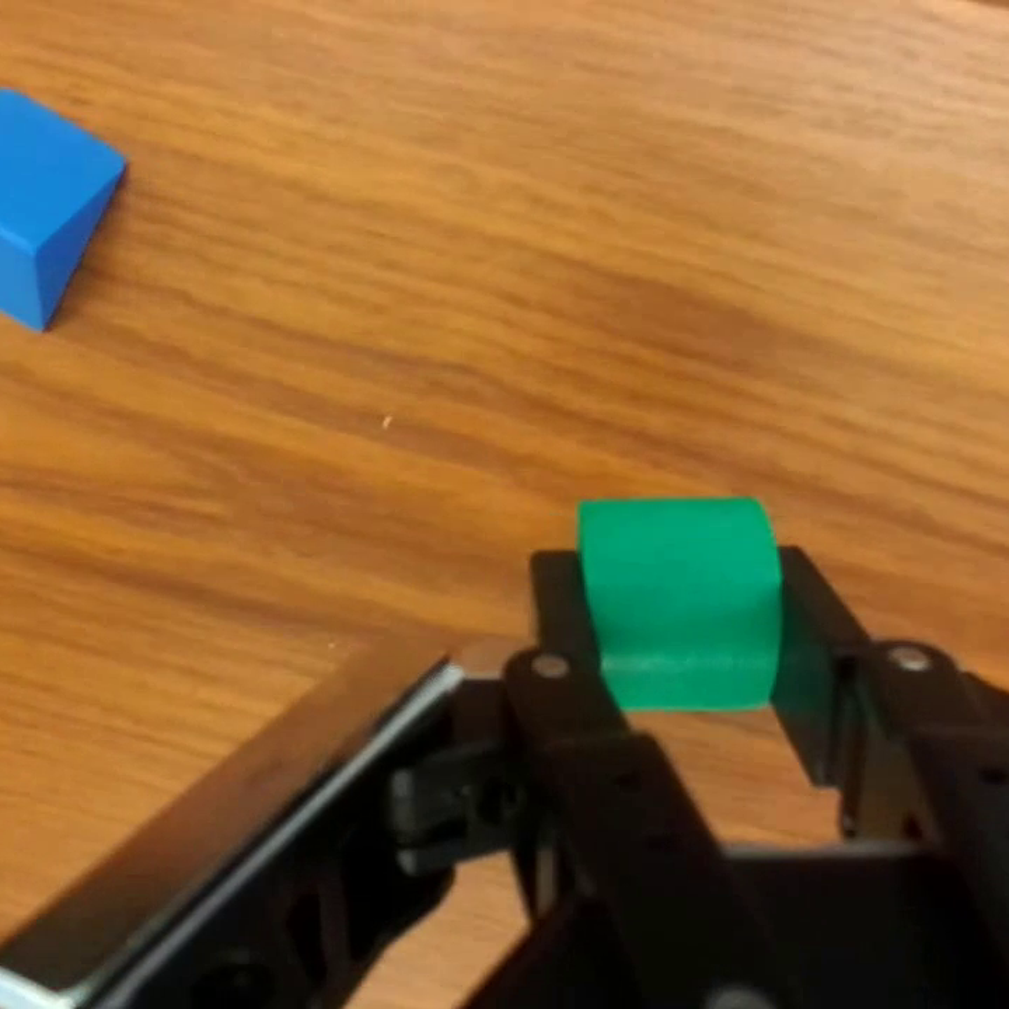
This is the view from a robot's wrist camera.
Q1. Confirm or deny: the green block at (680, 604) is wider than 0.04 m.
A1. No.

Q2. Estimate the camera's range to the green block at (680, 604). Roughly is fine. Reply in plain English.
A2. In camera coordinates, the green block at (680, 604) has a depth of 15 cm.

